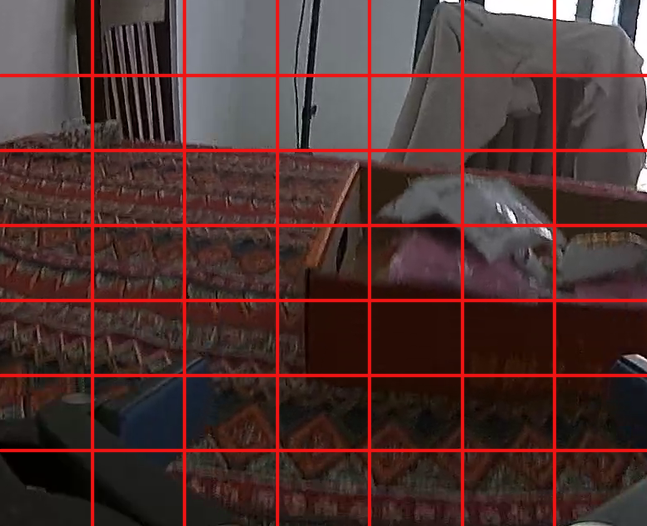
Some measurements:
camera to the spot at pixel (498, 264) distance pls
About 12.2 inches
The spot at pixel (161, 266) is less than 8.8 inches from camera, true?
No
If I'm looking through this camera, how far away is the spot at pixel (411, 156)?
About 51.9 inches
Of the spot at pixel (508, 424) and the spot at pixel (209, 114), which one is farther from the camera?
The spot at pixel (209, 114)
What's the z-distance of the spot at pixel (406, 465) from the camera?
About 11.2 inches
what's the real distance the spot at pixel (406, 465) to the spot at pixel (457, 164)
About 43.0 inches
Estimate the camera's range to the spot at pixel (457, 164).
About 51.3 inches
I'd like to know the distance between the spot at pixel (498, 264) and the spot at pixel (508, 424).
About 3.4 inches
